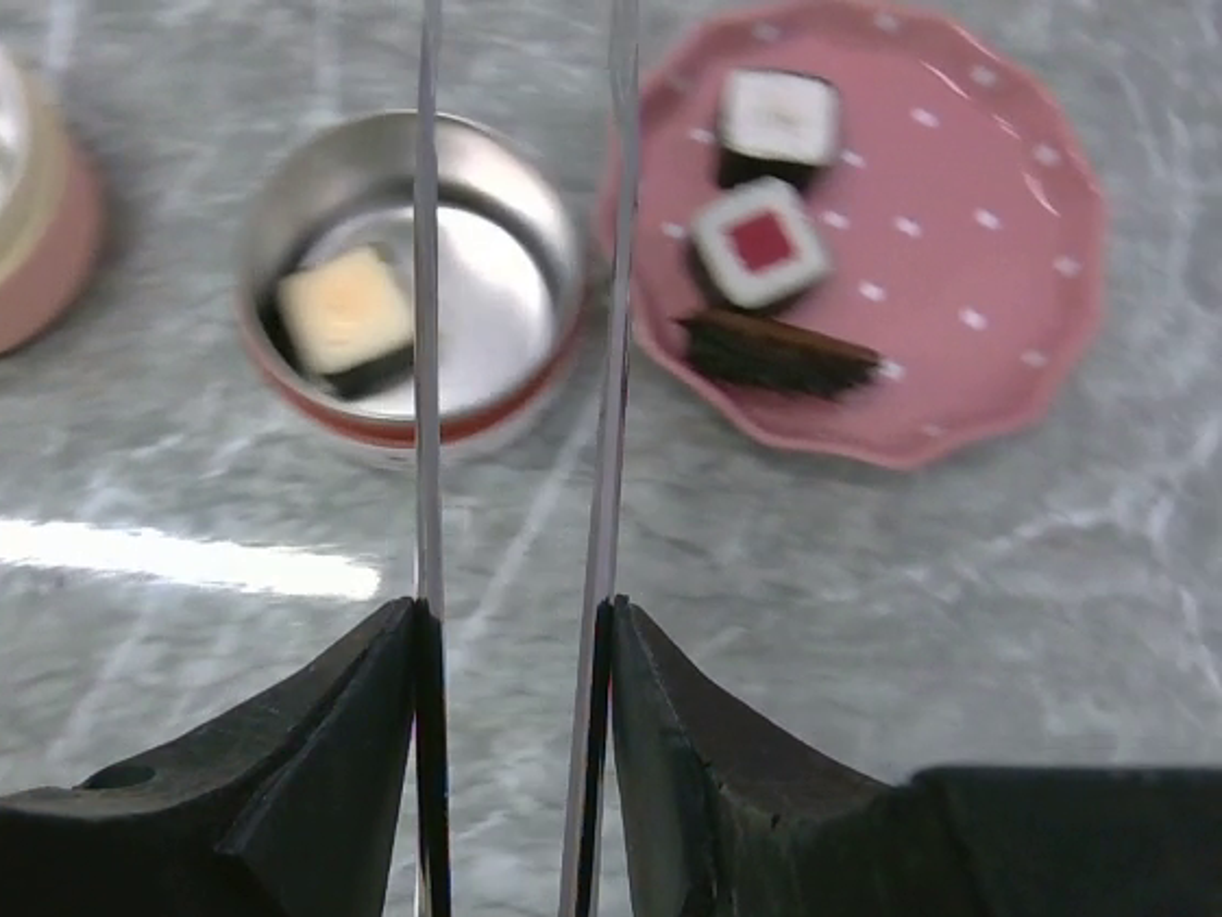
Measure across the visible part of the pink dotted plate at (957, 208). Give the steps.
Physical span ≈ 17.8 cm
Opposite edges: (638, 220), (1103, 247)
Span in pixels = √((1103 - 638)² + (247 - 220)²) = 466 px
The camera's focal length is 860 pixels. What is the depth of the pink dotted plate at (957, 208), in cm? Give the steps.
Depth = focal length · physical span / span in pixels = 860 · 17.8 / 466 = 32.8 cm
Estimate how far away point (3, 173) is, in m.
0.27
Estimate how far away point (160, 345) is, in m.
0.32
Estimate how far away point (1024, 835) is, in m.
0.03
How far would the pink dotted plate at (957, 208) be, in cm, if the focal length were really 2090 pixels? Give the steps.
Depth = focal length · physical span / span in pixels = 2090 · 17.8 / 466 = 79.8 cm
